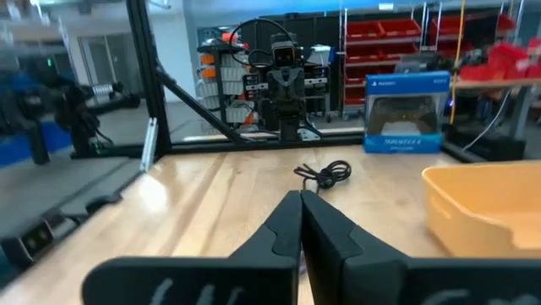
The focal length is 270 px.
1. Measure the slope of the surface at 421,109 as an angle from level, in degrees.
Approximately 85°
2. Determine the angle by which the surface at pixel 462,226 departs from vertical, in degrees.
Approximately 5°
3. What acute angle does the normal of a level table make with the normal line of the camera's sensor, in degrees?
Approximately 69°
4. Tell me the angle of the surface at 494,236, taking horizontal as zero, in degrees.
Approximately 84°
